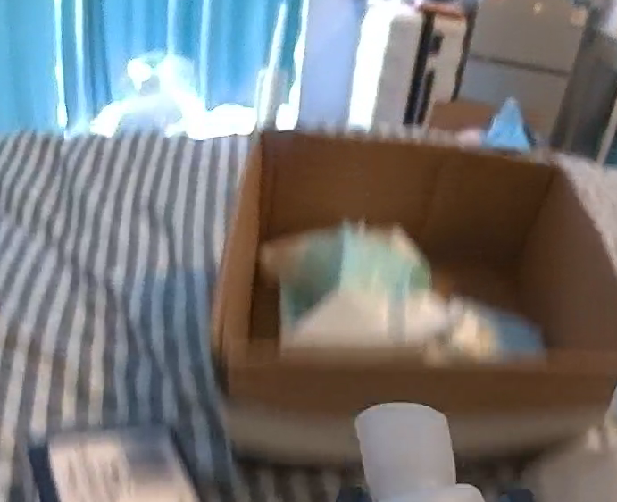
The distance between the lens and point (531, 108) is 183.6cm.
The estimated depth of point (193, 248) from the camera is 44.7cm.
Measured from the camera, the closer of point (288, 374) and point (540, 74) is point (288, 374).
A straight line from point (540, 74) to point (531, 108) would be 13.7cm long.
